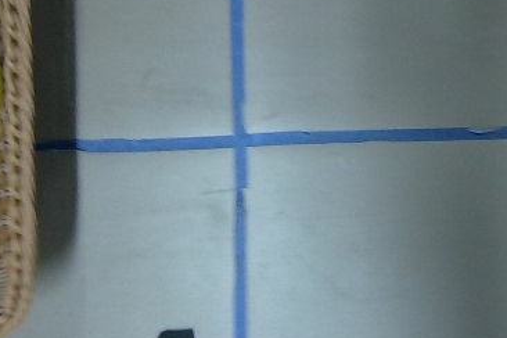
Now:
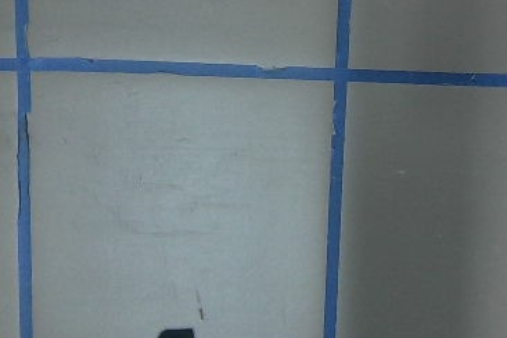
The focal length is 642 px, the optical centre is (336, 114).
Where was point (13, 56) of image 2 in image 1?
[230, 133]
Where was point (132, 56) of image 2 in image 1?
[345, 126]
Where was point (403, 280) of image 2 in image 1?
out of view
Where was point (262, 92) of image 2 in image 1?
[473, 154]
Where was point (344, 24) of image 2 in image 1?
out of view
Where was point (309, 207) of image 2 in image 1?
out of view
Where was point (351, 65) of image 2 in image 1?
out of view
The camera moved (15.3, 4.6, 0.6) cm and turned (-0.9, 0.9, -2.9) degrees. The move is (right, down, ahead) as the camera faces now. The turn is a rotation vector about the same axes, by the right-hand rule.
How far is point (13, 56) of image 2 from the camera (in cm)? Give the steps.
In image 1: (230, 133)
Lens distortion: small
Without the rotation = (230, 133) rotated by (0.9, -0.9, 2.9) degrees = (219, 117)
Shift in x = 219 − 13 = 206 px
Pixels from centre = 219 − 336 = -117 px
Depth = (focal length × move right − pixels from centre × move ahead) / shift = (642 × 15.3 − (-117) × 0.6) / 206 = (9822.6 − (-70.2)) / 206 = 9892.8 / 206 = 48.0 cm
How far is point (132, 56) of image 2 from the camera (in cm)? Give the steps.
In image 1: (345, 126)
Lens distortion: small
Without the rotation = (345, 126) rotated by (0.9, -0.9, 2.9) degrees = (335, 116)
Shift in x = 335 − 132 = 203 px
Pixels from centre = 335 − 336 = -1 px
Depth = (focal length × move right − pixels from centre × move ahead) / shift = (642 × 15.3 − (-1) × 0.6) / 203 = (9822.6 − (-0.6)) / 203 = 9823.2 / 203 = 48.4 cm
